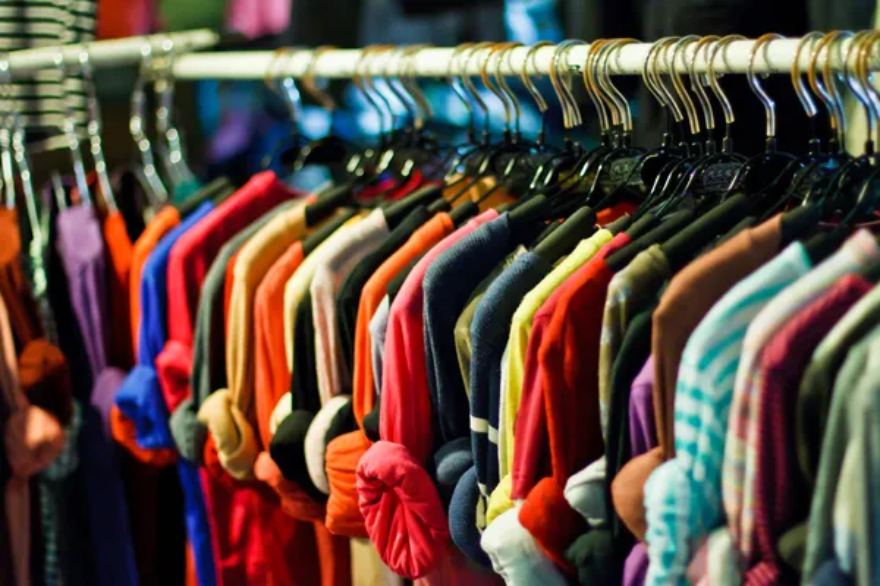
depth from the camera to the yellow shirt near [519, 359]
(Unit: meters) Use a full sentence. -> In this image, the depth of the yellow shirt near [519, 359] is roughly 1.98 m.
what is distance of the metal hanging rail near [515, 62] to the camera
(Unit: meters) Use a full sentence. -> In this image, the depth of the metal hanging rail near [515, 62] is roughly 2.25 m.
